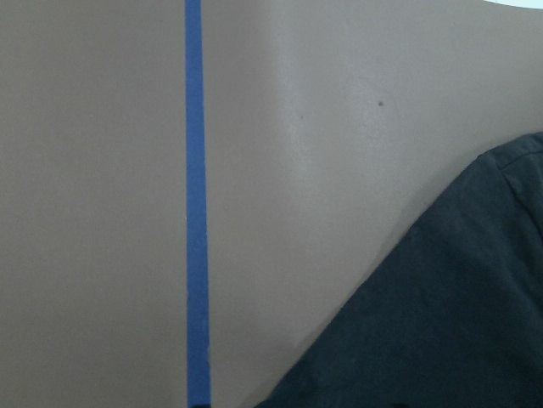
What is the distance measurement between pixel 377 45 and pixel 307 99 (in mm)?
78

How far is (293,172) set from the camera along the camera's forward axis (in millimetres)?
224

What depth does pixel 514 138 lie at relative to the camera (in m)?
0.280

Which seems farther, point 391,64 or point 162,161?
point 391,64

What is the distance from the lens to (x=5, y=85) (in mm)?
200

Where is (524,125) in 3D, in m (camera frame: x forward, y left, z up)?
(0.287, -0.185, 0.059)

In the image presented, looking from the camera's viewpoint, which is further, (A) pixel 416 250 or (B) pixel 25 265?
(A) pixel 416 250

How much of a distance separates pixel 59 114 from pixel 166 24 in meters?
0.086

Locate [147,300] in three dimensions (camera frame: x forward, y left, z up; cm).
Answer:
(18.0, 5.7, -4.3)

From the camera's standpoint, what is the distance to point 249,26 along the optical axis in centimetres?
25.5

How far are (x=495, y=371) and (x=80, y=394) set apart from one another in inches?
7.87

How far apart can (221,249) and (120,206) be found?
5.3 cm

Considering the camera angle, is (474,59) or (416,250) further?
(474,59)

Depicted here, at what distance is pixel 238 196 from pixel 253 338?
0.237 feet

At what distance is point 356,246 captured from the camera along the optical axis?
0.217 m

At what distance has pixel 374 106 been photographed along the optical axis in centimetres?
25.7

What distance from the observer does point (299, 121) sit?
238 mm

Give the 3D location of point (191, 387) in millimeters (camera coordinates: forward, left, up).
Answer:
(172, 35, -79)

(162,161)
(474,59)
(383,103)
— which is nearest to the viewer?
(162,161)

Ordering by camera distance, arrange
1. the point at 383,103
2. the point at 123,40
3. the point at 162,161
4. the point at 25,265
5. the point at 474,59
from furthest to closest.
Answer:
1. the point at 474,59
2. the point at 383,103
3. the point at 123,40
4. the point at 162,161
5. the point at 25,265

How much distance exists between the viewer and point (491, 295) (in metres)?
0.220

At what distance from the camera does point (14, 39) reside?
21.1 cm
